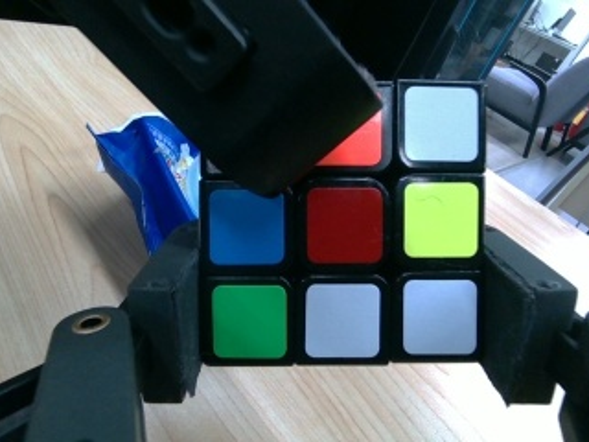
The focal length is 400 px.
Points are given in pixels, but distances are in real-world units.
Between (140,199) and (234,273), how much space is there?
0.398 feet

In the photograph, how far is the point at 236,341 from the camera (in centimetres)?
8.4

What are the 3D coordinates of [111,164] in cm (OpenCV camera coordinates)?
(-9.2, -2.8, 20.2)

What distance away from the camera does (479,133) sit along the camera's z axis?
0.082 m

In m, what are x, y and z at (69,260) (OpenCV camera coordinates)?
(-0.110, 0.019, 0.196)

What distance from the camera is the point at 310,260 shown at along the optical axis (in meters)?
0.083

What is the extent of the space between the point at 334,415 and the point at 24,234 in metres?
0.173

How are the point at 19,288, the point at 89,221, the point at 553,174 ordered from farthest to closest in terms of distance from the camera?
1. the point at 553,174
2. the point at 89,221
3. the point at 19,288

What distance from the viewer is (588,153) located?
4.555 ft

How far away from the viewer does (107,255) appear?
206mm

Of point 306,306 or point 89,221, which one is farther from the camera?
point 89,221

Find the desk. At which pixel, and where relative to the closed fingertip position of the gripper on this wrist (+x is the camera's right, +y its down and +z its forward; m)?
[21,229], offset (-0.147, -0.002, 0.088)

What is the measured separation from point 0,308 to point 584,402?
19.8 cm

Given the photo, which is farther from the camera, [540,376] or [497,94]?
[497,94]

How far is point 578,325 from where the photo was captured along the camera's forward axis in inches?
2.76

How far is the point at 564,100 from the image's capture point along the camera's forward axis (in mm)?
3023

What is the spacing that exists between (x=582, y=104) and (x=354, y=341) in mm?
3877

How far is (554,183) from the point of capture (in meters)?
1.530

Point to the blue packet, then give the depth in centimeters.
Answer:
(150, 174), 19.6 centimeters
